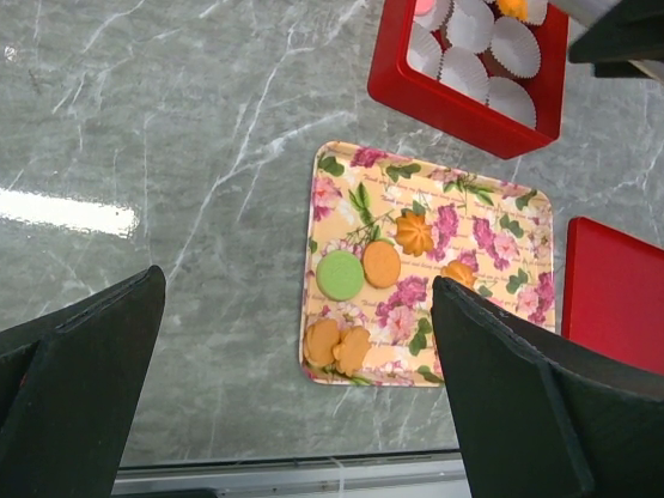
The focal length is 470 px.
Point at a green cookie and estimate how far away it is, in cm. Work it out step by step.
Position in the image: (339, 269)
Edge pixels: (339, 250), (339, 301)
Apparent size = 301 - 250 = 51 px
True size: about 4.4 cm
Distance = focal length * true size / apparent size = 470 * 4.4 / 51 = 40.5 cm
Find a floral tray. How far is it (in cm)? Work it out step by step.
Position in the image: (491, 225)
Edge pixels: (423, 384), (439, 167)
Apparent size = sqrt((439 - 423)^2 + (384 - 167)^2) = 218 px
True size: about 21.2 cm
Distance = focal length * true size / apparent size = 470 * 21.2 / 218 = 45.7 cm
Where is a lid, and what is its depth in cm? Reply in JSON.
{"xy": [632, 299], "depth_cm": 58.7}
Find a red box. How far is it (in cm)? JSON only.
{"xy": [397, 86], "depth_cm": 43.8}
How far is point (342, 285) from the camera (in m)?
0.414
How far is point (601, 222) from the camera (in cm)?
58.7
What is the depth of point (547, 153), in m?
0.565
